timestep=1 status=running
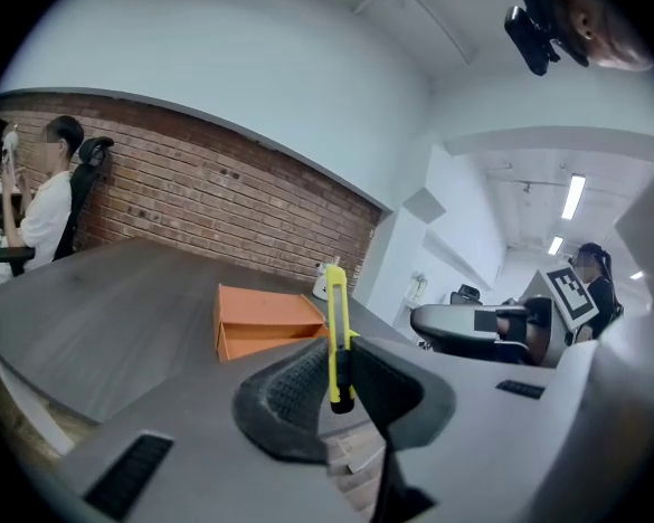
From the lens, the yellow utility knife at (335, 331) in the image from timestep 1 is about 110 mm away.
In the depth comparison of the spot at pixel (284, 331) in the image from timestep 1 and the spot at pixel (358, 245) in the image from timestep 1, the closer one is the spot at pixel (284, 331) in the image from timestep 1.
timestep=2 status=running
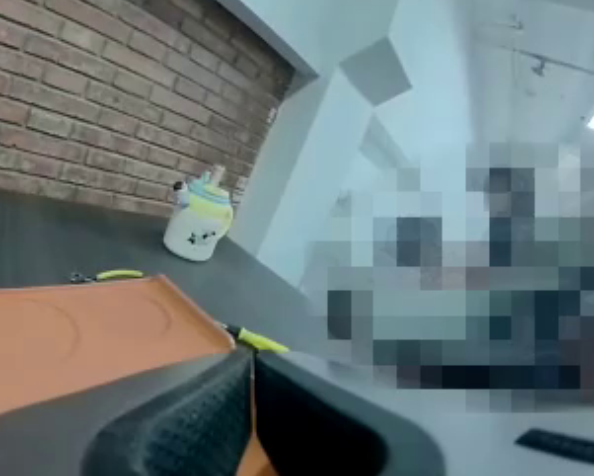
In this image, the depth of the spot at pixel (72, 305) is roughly 220 mm.
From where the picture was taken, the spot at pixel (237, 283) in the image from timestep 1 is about 600 mm away.
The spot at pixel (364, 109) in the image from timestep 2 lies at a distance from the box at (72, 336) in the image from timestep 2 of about 1353 mm.
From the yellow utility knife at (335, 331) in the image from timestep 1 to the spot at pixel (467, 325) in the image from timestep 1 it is 108 mm.
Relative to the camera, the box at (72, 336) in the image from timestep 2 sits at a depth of 193 mm.
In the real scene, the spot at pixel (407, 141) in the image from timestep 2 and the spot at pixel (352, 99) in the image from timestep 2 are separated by 1052 mm, point to point.
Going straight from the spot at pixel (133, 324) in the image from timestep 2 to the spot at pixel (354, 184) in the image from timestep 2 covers 1790 mm.
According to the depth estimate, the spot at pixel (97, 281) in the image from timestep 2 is 372 mm from the camera.
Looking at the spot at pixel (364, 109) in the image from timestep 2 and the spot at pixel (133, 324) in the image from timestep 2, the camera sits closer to the spot at pixel (133, 324) in the image from timestep 2.
